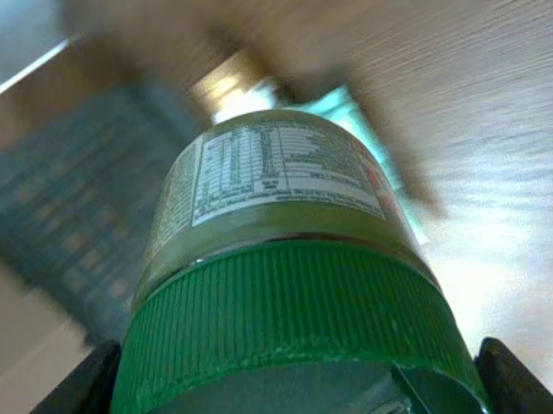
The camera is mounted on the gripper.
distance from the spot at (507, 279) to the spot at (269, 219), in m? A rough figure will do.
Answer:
Best guess: 0.29 metres.
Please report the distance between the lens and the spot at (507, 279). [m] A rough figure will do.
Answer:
I'd say 0.32 metres.
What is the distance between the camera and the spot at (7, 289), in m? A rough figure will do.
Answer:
Depth: 0.89 metres.
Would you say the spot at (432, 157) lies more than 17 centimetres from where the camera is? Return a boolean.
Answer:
True
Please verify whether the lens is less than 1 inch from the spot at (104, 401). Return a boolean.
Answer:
False
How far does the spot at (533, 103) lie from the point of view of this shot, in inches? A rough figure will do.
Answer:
8 inches or so.
